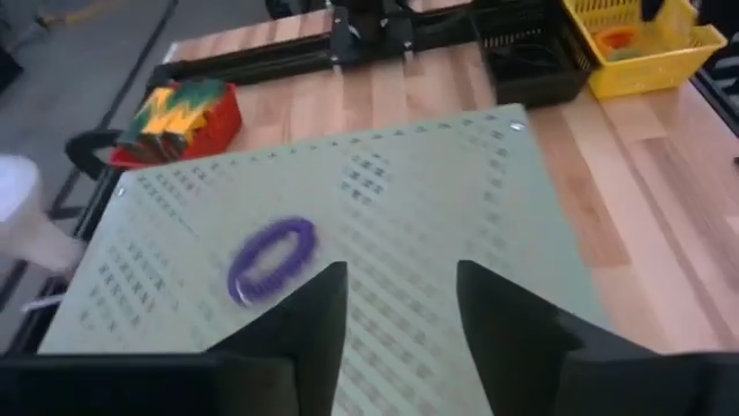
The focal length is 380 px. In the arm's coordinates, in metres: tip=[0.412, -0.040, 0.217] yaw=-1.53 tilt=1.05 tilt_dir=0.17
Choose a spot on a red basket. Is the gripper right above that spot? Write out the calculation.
Red basket: at (214, 138)
Going straight down, the gripper lands at: (434, 367)
Gap right in the image ≈ -0.255 m
Gap up in the image ≈ 0.322 m
Image right, in the arm's axes = (cos(yaw), sin(yaw)) = (cos(-1.53), sin(-1.53)) = (0.041, -0.999)
Image up, in the arm's axes = (-sin(yaw), cos(yaw)) = (0.999, 0.041)
Move = gap right × image right + gap up × image up = -0.255 × (0.041, -0.999) + 0.322 × (0.999, 0.041) = (0.311, 0.268) m
Goal = tip + move = (0.412, -0.040) + (0.311, 0.268) = (0.723, 0.228) m
Length of the move = √(0.311² + 0.268²) = 0.411 m
Lined up (within 0.02 m)? 0.411 ≥ 0.02, so no
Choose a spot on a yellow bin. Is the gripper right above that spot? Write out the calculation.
Yellow bin: at (681, 58)
Going straight down, the gripper lands at: (434, 367)
Gap right in the image ≈ 0.276 m
Gap up in the image ≈ 0.305 m
Image right, in the arm's axes = (cos(yaw), sin(yaw)) = (cos(-1.53), sin(-1.53)) = (0.041, -0.999)
Image up, in the arm's axes = (-sin(yaw), cos(yaw)) = (0.999, 0.041)
Move = gap right × image right + gap up × image up = 0.276 × (0.041, -0.999) + 0.305 × (0.999, 0.041) = (0.316, -0.263) m
Goal = tip + move = (0.412, -0.040) + (0.316, -0.263) = (0.728, -0.303) m
Length of the move = √(0.316² + (-0.263)²) = 0.411 m
Lined up (within 0.02 m)? 0.411 ≥ 0.02, so no
